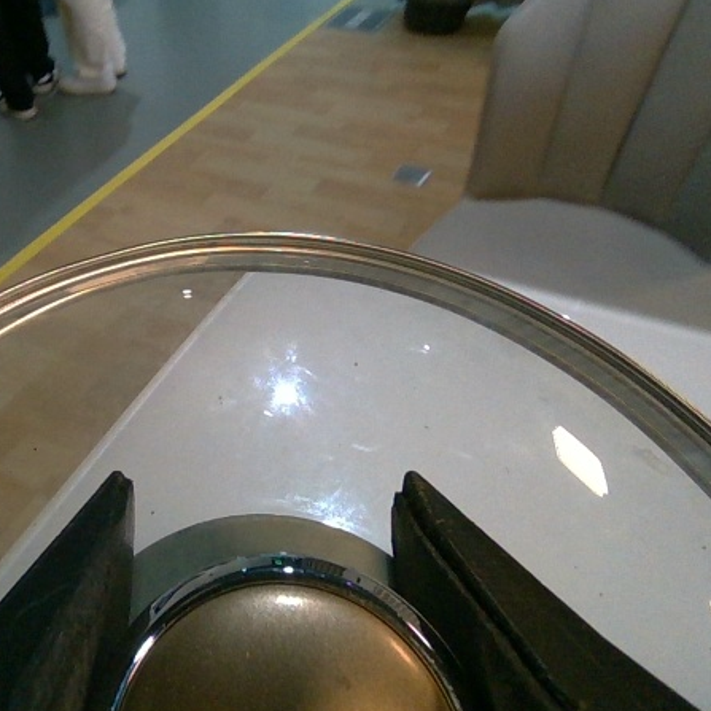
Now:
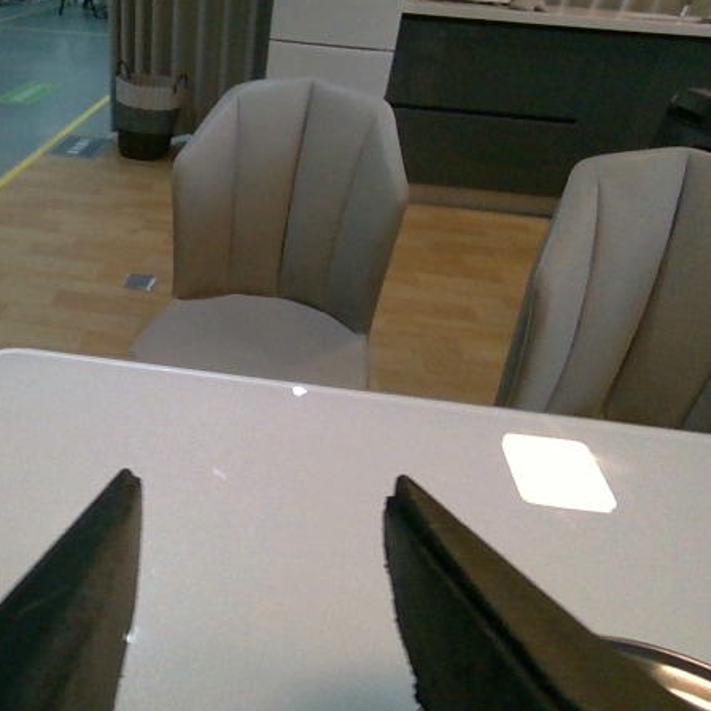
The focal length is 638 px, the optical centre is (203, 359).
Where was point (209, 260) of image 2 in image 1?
[518, 155]
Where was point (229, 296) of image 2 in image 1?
[534, 201]
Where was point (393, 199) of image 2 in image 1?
out of view
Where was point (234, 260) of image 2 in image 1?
[550, 157]
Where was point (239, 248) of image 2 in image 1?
[560, 144]
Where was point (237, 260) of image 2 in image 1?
[554, 158]
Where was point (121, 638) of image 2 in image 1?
moved
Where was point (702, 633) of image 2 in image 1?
out of view
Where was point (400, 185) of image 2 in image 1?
out of view
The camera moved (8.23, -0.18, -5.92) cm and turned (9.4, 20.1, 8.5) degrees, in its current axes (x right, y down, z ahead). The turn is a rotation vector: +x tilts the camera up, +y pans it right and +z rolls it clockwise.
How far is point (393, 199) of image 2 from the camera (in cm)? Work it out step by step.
Match in image 1: out of view, so can't triangulate
Estimated depth ≈ 120.0 cm
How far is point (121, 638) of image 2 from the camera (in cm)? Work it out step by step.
Match in image 1: it moved, so can't triangulate
Estimated depth ≈ 9.0 cm
